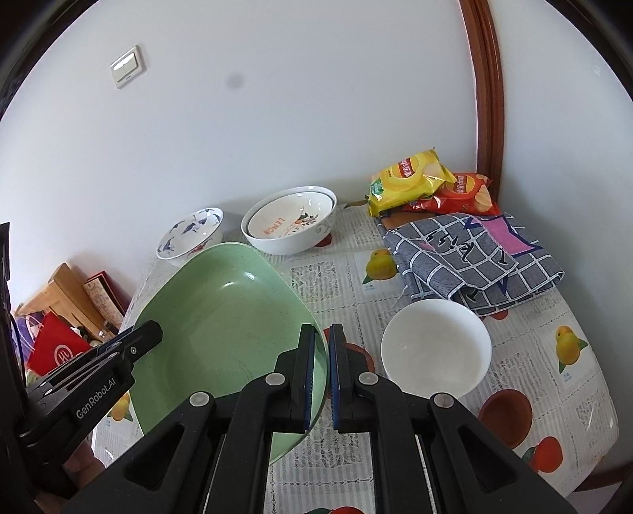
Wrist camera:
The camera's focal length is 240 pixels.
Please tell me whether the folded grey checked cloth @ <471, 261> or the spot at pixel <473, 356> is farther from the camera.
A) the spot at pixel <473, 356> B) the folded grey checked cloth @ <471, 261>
B

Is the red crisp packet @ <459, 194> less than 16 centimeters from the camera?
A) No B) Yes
A

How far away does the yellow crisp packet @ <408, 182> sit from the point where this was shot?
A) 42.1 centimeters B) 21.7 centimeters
A

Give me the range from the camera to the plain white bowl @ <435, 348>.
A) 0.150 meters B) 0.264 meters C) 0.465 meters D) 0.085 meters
B

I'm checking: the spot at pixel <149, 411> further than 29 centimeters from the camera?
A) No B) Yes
A

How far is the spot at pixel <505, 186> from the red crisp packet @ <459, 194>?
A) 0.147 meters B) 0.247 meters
B

